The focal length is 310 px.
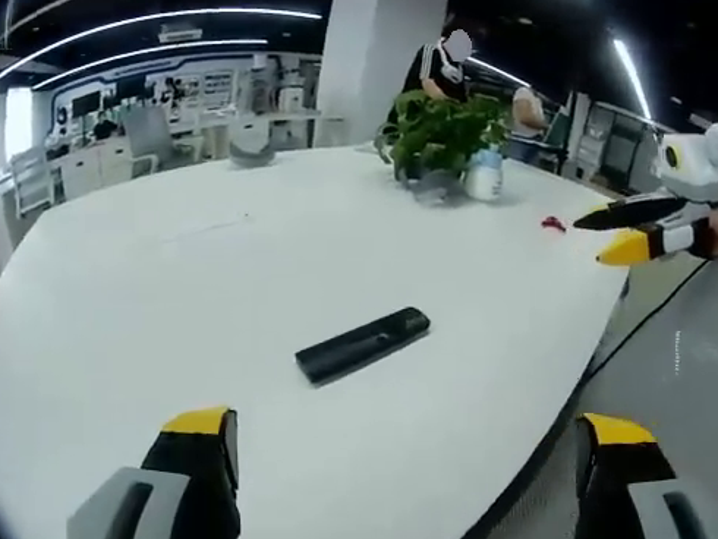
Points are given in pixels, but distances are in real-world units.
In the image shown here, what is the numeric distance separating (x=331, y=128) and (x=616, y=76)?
12.515 feet

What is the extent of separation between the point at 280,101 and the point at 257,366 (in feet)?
10.80

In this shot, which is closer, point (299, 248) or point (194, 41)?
point (299, 248)

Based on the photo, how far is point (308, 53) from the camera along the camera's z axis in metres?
4.02

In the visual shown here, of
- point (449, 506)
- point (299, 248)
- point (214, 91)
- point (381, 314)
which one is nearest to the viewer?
point (449, 506)

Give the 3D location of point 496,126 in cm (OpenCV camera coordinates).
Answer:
(37.0, -40.1, 73.4)

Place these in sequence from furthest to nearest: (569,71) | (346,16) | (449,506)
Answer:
(569,71), (346,16), (449,506)

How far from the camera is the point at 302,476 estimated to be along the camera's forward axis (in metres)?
0.20

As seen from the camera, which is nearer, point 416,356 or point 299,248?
point 416,356

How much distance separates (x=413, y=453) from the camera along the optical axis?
218 mm

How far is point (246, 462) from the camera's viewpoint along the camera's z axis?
20.3 centimetres

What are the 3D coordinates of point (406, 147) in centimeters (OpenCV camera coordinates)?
(11.9, -32.4, 76.7)

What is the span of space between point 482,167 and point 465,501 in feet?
2.46

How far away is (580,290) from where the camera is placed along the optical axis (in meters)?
0.42

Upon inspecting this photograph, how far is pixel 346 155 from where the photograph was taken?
1105mm

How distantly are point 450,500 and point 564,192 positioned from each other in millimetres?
1217

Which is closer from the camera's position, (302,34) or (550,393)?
(550,393)

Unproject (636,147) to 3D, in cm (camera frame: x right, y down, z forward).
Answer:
(401.0, -183.1, 290.3)

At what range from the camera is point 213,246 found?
0.48 meters

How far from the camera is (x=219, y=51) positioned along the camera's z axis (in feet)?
12.75

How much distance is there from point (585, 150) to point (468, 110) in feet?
15.05

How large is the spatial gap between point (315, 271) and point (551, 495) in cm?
39.3

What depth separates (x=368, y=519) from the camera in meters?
0.17
